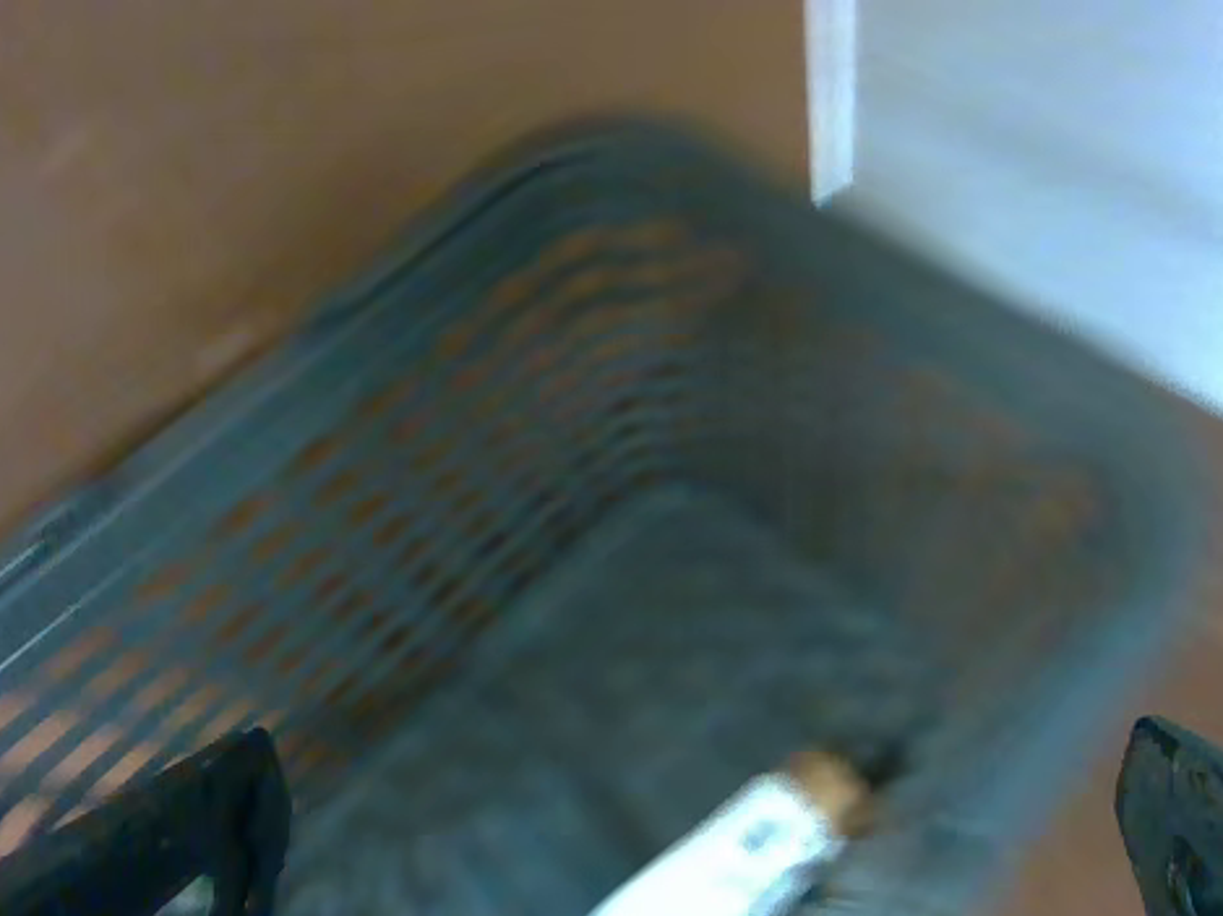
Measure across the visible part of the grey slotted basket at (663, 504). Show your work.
True size: about 38.4 cm
Opposite edges: (29, 531), (1195, 531)
Apparent size = 1195 - 29 = 1166 px
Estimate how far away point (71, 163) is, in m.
0.31
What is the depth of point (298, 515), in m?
0.36
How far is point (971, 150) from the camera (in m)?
0.58
